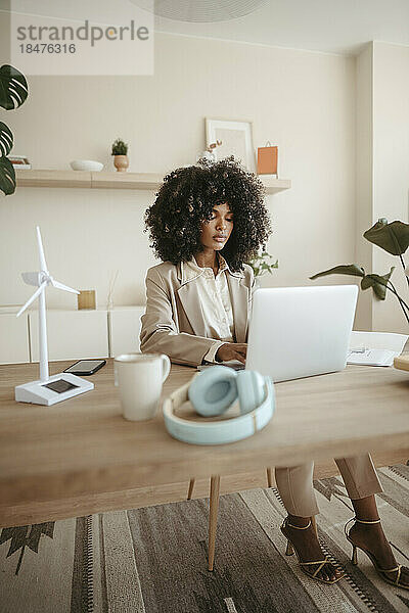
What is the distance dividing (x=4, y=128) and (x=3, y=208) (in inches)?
30.8

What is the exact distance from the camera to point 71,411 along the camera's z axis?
1.01m

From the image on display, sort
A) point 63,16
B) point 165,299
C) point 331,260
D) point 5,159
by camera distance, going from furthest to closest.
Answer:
point 331,260
point 63,16
point 5,159
point 165,299

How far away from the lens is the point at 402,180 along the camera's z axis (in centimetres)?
392

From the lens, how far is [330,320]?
3.93 feet

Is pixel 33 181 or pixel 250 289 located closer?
pixel 250 289

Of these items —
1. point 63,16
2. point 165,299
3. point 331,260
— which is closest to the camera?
point 165,299

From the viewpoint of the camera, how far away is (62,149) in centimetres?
354

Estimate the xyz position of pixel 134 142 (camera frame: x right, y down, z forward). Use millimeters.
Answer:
(-498, -1167, 3670)

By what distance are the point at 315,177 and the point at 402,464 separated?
241cm

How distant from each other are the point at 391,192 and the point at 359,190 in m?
0.27

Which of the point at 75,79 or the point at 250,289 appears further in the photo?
the point at 75,79

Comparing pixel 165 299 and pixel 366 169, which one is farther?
pixel 366 169

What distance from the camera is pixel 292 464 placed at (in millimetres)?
799

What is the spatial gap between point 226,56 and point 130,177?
126 cm

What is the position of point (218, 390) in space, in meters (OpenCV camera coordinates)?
(0.02, 0.15, 0.91)

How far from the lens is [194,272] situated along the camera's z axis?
1.90 metres

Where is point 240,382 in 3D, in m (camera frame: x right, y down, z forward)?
(0.06, 0.13, 0.86)

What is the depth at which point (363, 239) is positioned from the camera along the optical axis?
161 inches

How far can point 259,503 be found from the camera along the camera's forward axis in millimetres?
2010

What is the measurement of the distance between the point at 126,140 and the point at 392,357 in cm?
277

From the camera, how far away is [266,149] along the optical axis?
12.3ft

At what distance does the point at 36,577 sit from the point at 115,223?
2564mm
